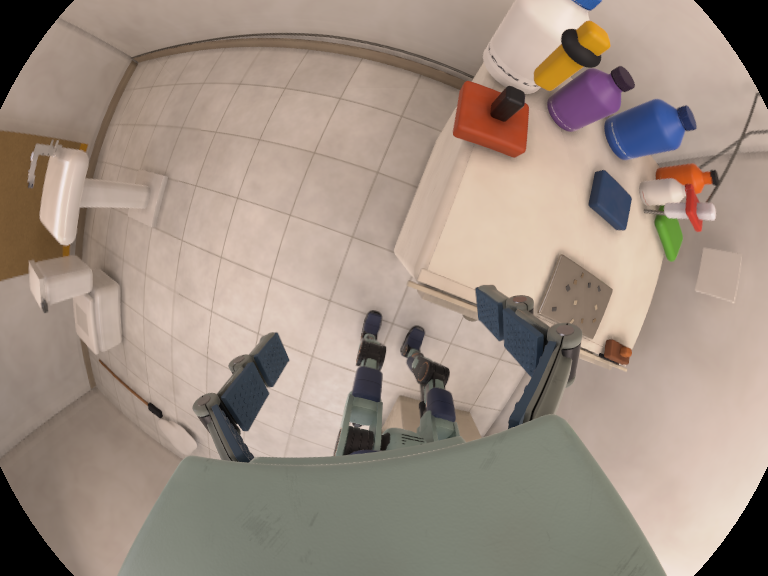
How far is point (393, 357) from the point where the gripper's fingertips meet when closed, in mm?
1304

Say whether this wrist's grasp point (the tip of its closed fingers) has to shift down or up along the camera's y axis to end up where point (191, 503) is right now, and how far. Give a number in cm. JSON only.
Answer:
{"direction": "down", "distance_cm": 1.9}

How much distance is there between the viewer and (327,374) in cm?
143.8

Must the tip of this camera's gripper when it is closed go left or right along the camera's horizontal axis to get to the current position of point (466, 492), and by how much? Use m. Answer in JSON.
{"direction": "right", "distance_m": 0.018}

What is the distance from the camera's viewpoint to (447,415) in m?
0.683

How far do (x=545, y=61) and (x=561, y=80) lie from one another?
30 millimetres

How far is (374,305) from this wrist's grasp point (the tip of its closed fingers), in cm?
119.0

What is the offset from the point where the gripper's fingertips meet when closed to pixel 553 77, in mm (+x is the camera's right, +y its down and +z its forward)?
(204, -274, 10)

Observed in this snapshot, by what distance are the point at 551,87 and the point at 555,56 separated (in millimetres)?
51

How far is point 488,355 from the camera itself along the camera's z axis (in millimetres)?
1425

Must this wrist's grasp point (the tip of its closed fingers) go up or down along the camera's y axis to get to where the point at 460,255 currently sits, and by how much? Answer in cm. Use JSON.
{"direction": "up", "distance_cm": 8.7}

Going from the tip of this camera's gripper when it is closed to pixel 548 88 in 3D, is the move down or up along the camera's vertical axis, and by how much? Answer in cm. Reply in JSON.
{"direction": "up", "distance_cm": 27.7}

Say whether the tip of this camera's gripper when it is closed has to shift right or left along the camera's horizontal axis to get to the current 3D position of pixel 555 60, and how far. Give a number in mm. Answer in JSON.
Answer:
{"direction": "right", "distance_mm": 194}

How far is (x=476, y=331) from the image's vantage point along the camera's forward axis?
1392 mm

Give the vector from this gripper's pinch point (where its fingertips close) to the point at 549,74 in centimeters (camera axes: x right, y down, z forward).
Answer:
(19.8, -27.5, 0.9)

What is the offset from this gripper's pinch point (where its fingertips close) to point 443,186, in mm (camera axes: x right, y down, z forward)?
(125, -231, 309)

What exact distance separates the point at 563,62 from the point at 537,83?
59mm

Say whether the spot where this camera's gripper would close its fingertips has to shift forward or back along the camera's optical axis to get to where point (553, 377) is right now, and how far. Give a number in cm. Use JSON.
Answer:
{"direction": "back", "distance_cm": 9.6}

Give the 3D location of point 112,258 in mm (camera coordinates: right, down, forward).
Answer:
(-2302, -250, 1267)

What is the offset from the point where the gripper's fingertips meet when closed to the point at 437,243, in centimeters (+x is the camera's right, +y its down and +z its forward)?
(10.2, -10.8, 28.6)
